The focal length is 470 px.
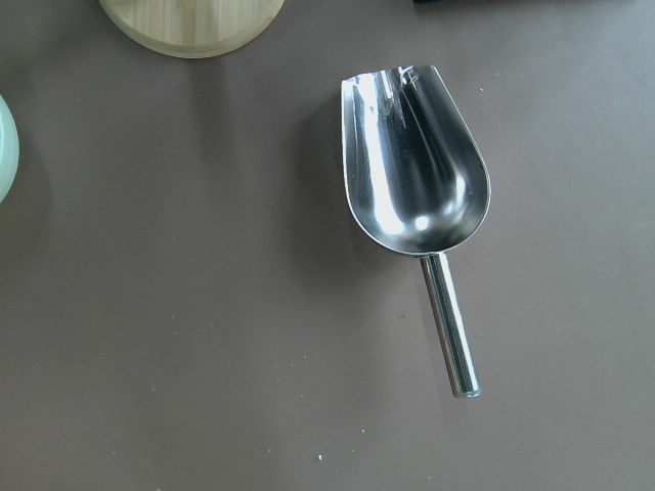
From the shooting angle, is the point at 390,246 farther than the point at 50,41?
No

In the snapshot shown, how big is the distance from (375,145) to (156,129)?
162 mm

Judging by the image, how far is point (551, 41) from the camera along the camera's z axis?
1.203 feet

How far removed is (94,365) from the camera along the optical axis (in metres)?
0.34

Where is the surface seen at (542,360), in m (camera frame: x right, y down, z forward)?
(0.162, 0.088, 0.358)

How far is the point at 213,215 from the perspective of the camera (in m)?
0.35

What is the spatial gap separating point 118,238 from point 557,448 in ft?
1.19

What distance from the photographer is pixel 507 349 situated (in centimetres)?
35.7

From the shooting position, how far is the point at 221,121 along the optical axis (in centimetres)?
35.3

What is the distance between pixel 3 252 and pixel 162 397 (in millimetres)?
156

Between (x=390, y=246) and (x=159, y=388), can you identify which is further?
(x=159, y=388)

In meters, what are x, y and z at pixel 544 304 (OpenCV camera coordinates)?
(0.164, 0.046, 0.360)

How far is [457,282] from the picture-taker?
1.171 feet

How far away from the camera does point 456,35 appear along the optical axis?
363mm

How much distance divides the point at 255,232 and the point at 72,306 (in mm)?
143

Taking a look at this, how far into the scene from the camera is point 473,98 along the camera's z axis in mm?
362

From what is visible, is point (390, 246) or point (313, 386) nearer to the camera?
point (390, 246)

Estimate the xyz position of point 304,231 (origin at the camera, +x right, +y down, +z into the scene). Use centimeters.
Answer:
(-1.8, -0.9, 35.3)

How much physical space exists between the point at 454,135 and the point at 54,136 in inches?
11.36

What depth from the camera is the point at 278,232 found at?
352 mm

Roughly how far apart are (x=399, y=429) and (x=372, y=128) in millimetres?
222
